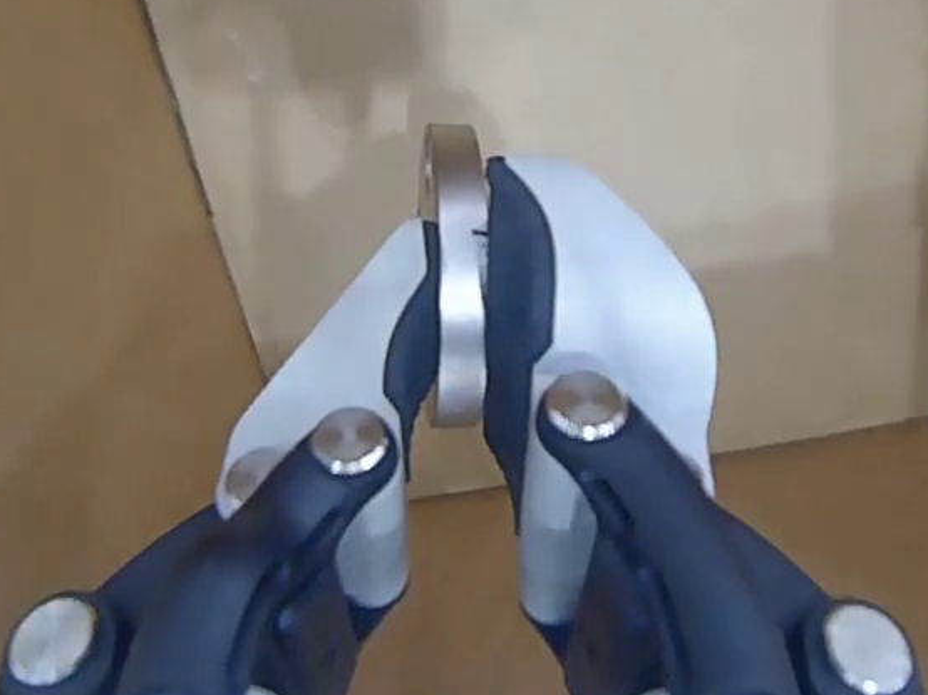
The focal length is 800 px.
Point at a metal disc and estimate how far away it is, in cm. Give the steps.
Location: (458, 285)
Edge pixels: (453, 126), (453, 426)
Size in the image = 426 - 126 = 300 px
Physical size ≈ 4.6 cm
Distance from the camera = focal length * physical size / size in the image = 800 * 4.6 / 300 = 12.3 cm
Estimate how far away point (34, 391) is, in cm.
14.1
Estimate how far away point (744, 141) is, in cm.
23.0
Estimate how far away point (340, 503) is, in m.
0.082
